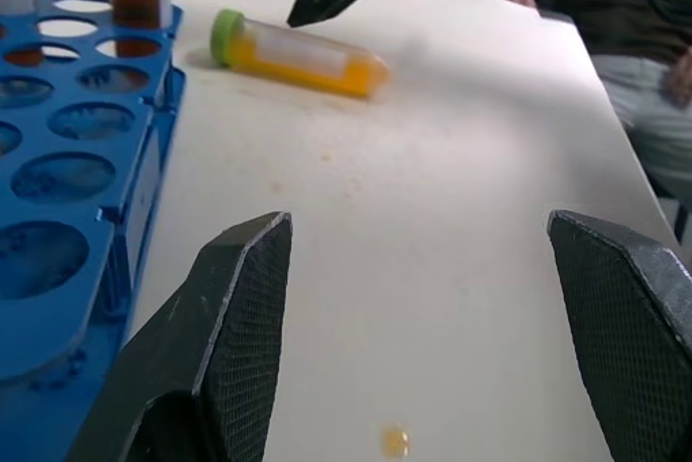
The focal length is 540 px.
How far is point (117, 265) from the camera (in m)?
0.16
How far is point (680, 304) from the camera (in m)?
0.07
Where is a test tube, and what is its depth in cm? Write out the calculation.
Pixel: (247, 45)
Endpoints: (212, 33), (381, 83)
Size in pixels = √((381 − 212)² + (83 − 33)²) = 176 px
Actual size ≈ 10.9 cm
Distance = focal length × actual size ÷ size in pixels = 540 × 10.9 ÷ 176 = 33.4 cm
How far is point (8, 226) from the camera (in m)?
0.14
